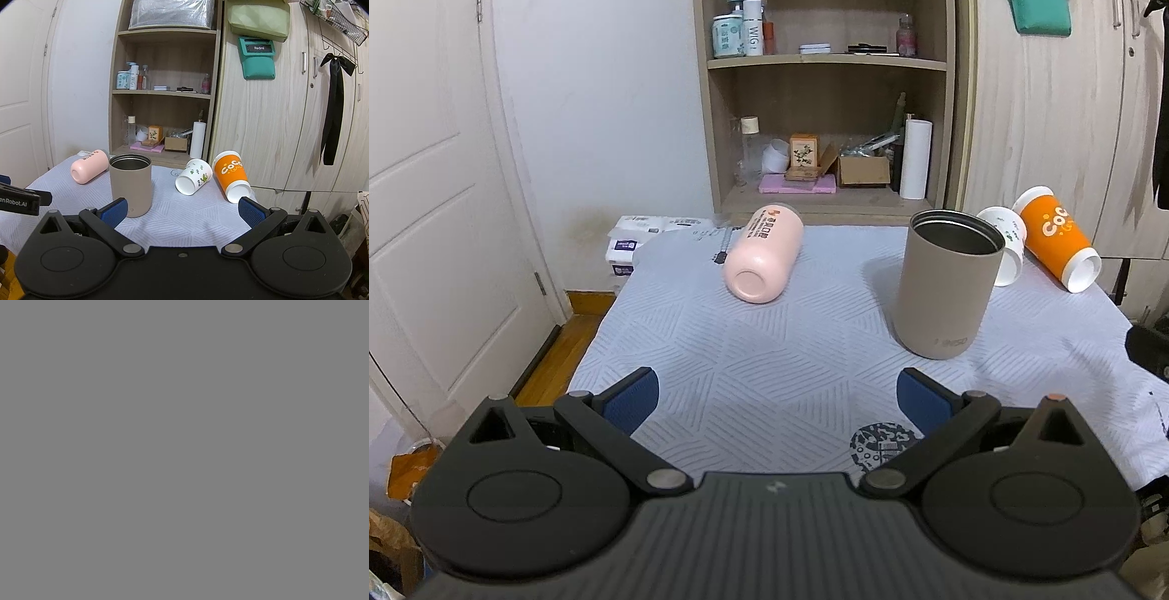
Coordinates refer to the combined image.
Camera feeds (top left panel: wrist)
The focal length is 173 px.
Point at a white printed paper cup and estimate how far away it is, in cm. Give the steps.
Pixel: (193, 176)
Edges: (178, 191), (207, 162)
Span in the image = √((207 - 178)² + (191 - 162)²) = 41 px
True span ≈ 10.2 cm
Depth = focal length × true span / span in the image = 173 × 10.2 / 41 = 43.0 cm
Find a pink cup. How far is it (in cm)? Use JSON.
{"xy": [89, 170], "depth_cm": 38.2}
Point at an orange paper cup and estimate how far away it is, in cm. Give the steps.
Pixel: (232, 175)
Edges: (218, 182), (245, 172)
Span in the image = √((245 - 218)² + (182 - 172)²) = 29 px
True span ≈ 7.3 cm
Depth = focal length × true span / span in the image = 173 × 7.3 / 29 = 43.5 cm
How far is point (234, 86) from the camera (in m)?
0.611
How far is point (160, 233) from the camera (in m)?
0.282
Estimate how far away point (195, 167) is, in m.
0.418
